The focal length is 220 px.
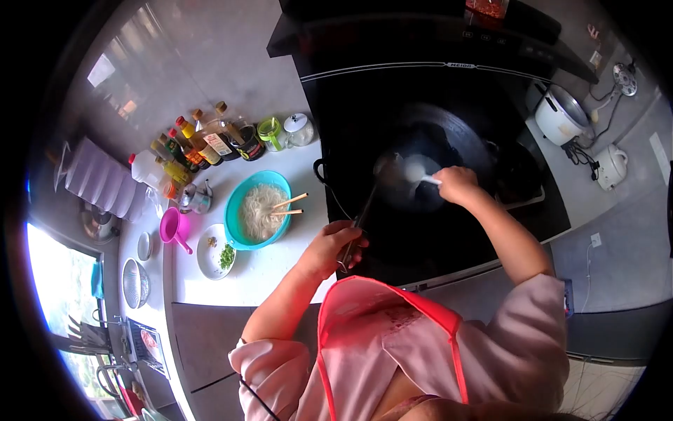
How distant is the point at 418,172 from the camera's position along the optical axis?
0.554m

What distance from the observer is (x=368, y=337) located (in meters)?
0.271

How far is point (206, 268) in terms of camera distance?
56.6 centimetres

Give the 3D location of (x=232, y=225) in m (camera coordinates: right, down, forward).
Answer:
(-0.364, 0.048, 0.548)

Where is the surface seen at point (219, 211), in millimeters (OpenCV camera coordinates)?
(-519, 8, 690)

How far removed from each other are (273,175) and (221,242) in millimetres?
290

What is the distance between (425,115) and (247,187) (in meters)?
0.560

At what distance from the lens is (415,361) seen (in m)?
0.208

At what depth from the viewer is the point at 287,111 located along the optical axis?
2.093 feet

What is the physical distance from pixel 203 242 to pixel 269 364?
543 mm

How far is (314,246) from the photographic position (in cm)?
31.8

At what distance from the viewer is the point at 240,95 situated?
532mm

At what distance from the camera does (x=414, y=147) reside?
0.588m

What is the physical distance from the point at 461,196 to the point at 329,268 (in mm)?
266

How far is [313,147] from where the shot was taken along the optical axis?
2.308 ft

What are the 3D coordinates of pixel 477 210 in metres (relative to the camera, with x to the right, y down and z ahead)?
(0.215, 0.002, 0.347)
